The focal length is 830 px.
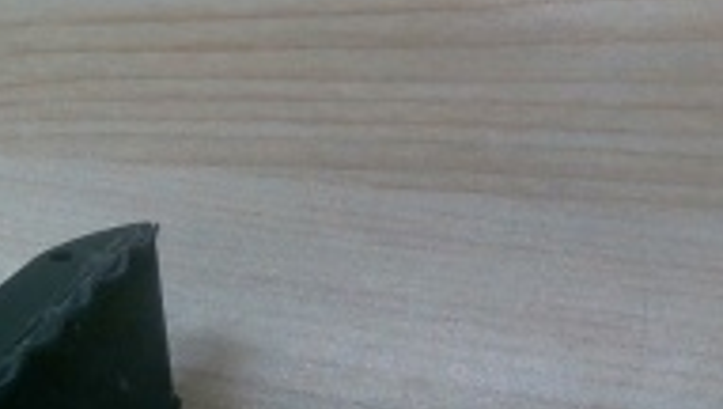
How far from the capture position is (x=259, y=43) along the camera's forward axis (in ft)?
0.427

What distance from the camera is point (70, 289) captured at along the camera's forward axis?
7.5 centimetres

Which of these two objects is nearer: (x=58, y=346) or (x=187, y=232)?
(x=58, y=346)

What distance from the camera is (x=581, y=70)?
122 mm

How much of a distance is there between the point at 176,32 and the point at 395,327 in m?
0.060

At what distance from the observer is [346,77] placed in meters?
0.126

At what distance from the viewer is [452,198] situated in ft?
0.376

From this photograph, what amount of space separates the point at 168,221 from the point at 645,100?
7.1cm

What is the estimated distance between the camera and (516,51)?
4.92 inches

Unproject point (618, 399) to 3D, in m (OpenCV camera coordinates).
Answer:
(0.032, 0.024, 0.099)

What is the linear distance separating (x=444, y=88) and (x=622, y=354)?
1.85 inches

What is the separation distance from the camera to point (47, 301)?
7.3 centimetres

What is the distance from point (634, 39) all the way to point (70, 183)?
8.6 centimetres

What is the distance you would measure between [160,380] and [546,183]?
0.057 m

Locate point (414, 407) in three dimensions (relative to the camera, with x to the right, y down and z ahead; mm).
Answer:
(7, 25, 102)

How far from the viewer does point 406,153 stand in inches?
4.66

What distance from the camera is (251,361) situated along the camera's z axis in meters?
0.107

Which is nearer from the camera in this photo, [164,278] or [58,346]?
[58,346]

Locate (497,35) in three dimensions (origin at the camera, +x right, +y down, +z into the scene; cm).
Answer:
(2.1, -2.6, 12.7)

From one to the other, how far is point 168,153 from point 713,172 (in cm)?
7.8
